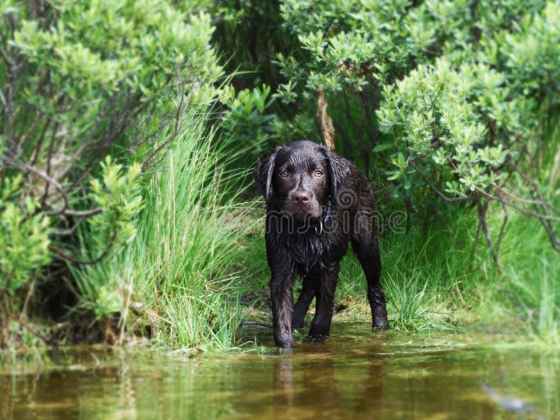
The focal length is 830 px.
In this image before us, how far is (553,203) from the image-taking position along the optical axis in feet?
19.8

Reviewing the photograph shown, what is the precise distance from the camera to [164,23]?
206 inches

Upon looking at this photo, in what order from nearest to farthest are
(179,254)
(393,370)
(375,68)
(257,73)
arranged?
(393,370)
(179,254)
(375,68)
(257,73)

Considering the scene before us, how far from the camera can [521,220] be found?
21.8 ft

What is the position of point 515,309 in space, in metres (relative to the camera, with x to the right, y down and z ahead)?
(1.67, 0.70, 5.87)

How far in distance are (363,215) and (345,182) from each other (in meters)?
0.57

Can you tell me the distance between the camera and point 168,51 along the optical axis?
526 cm

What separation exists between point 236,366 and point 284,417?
1369mm

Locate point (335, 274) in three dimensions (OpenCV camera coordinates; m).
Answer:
(0.45, 0.52, 6.75)

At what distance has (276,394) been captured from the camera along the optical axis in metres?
4.58

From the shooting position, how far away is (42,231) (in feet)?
17.3

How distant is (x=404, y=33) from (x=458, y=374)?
3.08m

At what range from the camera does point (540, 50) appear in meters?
5.55

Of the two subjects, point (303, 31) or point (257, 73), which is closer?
point (303, 31)

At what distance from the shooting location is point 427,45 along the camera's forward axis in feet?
22.6

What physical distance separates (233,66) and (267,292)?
116 inches

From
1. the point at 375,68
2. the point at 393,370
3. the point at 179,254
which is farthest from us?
the point at 375,68

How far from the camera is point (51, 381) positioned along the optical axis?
4968mm

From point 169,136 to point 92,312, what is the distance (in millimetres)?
1410

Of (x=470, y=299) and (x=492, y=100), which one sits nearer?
(x=492, y=100)

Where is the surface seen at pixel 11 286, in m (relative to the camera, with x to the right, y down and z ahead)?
(-1.64, 0.47, 5.11)

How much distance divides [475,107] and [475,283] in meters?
1.50
